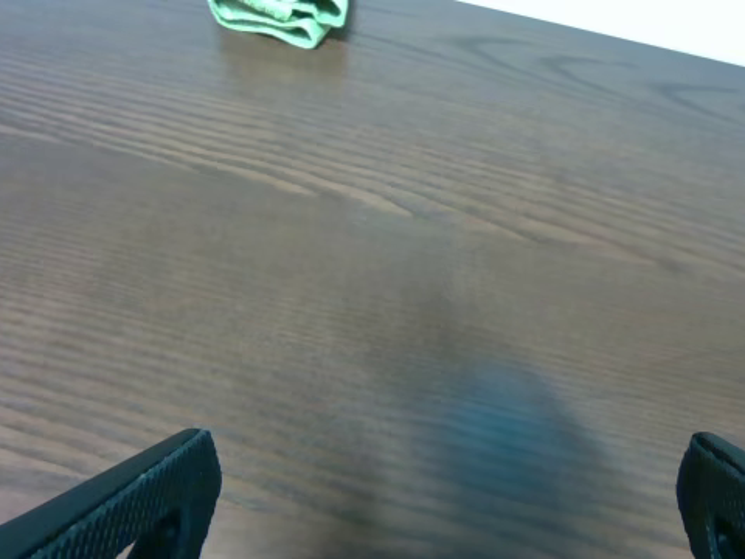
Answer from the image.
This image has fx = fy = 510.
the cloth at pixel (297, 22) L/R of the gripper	left
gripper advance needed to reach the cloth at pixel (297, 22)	0.40 meters
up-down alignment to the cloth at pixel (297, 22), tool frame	0.08 meters up
